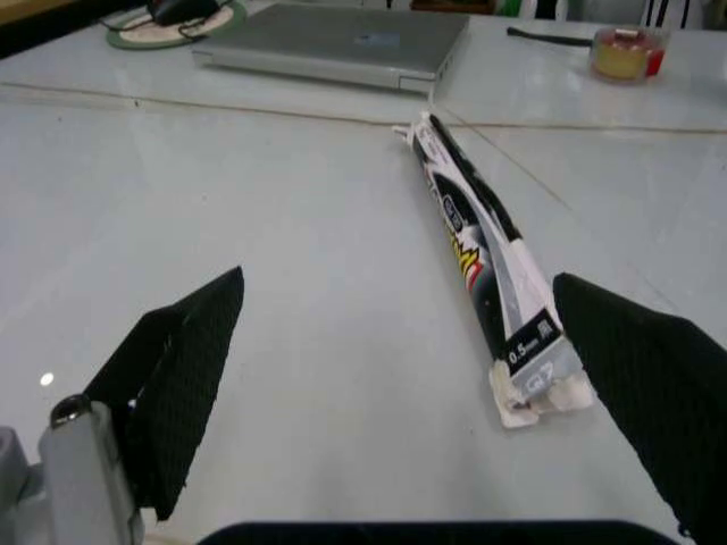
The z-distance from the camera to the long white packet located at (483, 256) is 7 inches.
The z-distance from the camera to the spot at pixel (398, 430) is 6 inches.
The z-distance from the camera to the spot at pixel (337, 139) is 12 inches.
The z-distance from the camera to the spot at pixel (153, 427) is 3 inches.
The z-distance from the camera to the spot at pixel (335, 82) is 15 inches.
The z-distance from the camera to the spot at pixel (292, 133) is 13 inches.
